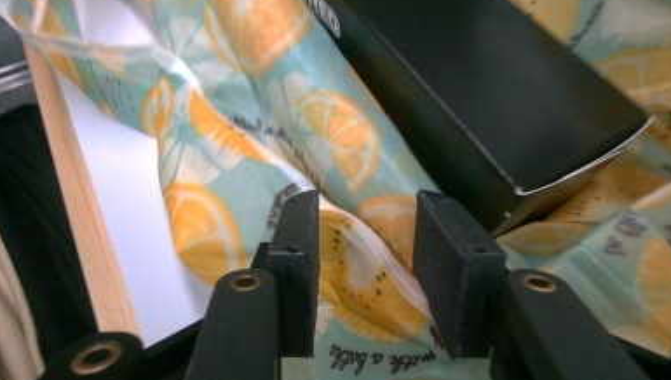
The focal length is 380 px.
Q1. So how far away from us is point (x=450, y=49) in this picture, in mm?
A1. It's 116 mm away.

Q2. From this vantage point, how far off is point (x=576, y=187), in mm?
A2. 112 mm.

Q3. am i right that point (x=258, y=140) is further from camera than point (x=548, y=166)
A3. Yes.

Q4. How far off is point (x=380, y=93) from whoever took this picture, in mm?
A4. Depth: 128 mm.

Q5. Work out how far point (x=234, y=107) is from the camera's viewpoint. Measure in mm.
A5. It's about 139 mm away.

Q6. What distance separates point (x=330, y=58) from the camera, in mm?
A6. Looks like 129 mm.

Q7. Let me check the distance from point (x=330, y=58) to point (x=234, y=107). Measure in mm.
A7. approx 39 mm

